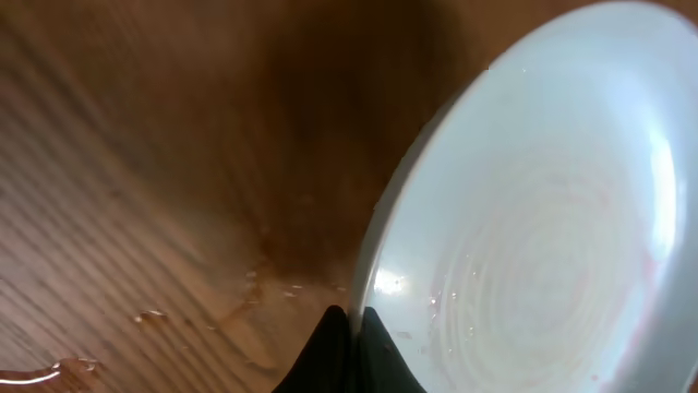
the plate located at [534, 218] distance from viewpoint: 123 mm
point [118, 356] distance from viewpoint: 182 mm
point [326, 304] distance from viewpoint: 235 mm
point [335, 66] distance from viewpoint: 188 mm
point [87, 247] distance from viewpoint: 161 mm
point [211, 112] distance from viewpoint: 168 mm
